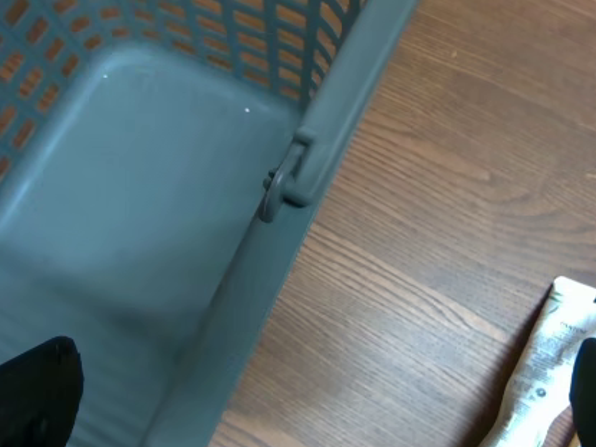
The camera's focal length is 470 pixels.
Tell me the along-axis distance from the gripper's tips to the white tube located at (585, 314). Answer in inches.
8.6 inches
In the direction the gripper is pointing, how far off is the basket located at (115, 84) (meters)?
0.355 meters
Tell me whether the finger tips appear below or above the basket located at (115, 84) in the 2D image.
below
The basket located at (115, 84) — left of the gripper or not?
yes
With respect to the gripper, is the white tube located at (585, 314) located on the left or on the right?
right
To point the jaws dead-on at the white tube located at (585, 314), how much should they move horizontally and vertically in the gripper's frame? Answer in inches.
8.2 inches to the right / 6.6 inches down
